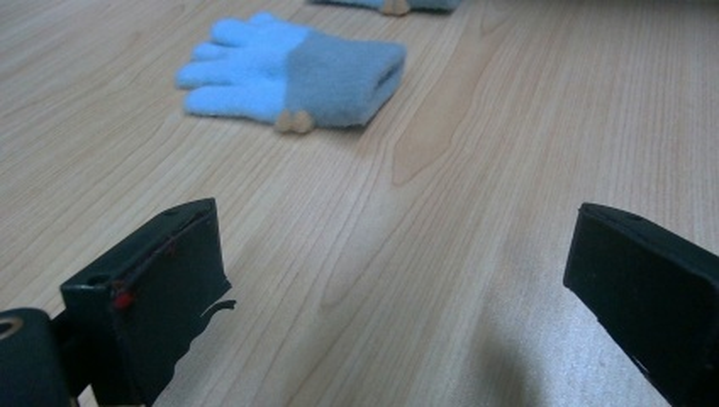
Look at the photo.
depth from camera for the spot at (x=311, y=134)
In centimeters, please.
About 17.8 centimeters from the camera.
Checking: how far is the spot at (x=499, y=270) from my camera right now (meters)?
Estimated at 0.128 meters.
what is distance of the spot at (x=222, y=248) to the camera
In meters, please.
Estimated at 0.143 meters.
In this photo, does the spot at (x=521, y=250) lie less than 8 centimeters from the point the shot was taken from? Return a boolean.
false
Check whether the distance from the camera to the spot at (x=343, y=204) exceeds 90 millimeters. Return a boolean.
true
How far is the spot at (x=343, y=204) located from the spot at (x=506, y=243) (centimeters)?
6.4 centimeters or so.
